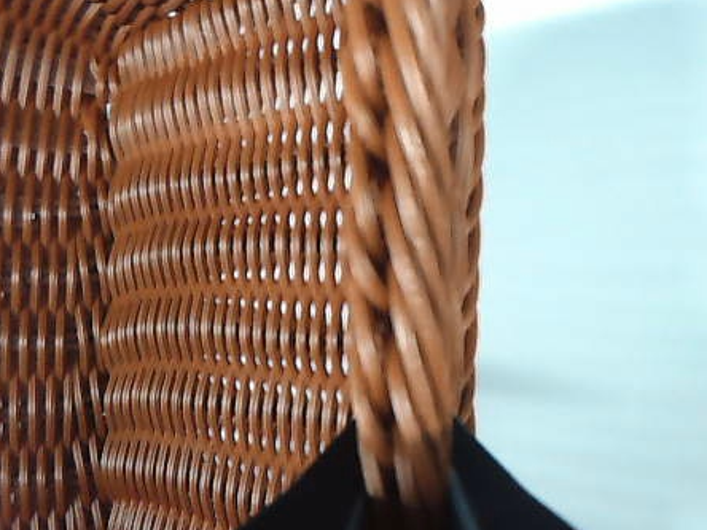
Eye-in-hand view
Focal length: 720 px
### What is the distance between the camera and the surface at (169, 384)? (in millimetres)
about 231 millimeters

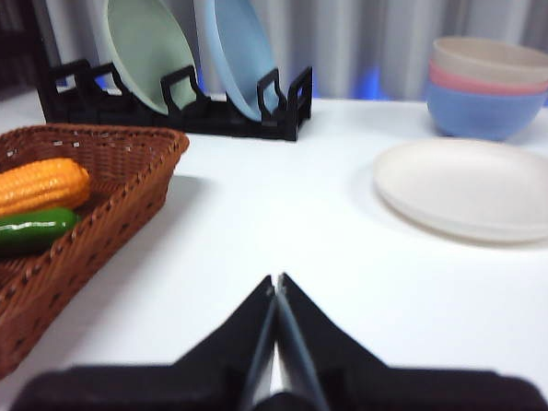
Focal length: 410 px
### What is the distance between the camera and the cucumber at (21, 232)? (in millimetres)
about 317 millimeters

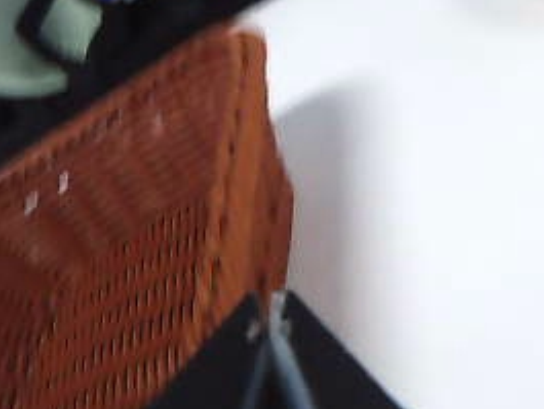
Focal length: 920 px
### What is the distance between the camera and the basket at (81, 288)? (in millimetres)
about 454 millimeters

